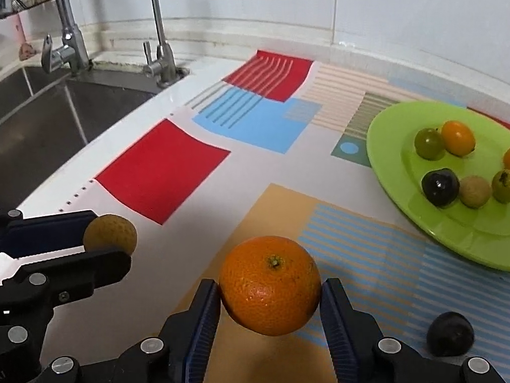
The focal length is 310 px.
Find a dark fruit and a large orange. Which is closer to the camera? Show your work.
Dark fruit: pixel (451, 335), depth ≈ 13.4 cm
Large orange: pixel (269, 280), depth ≈ 10.3 cm
Compare the depths: 10.3 < 13.4
Answer: large orange
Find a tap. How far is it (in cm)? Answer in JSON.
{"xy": [73, 52], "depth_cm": 46.9}
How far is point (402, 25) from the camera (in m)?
0.305
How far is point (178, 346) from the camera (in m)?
0.076
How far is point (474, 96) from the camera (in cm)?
30.0
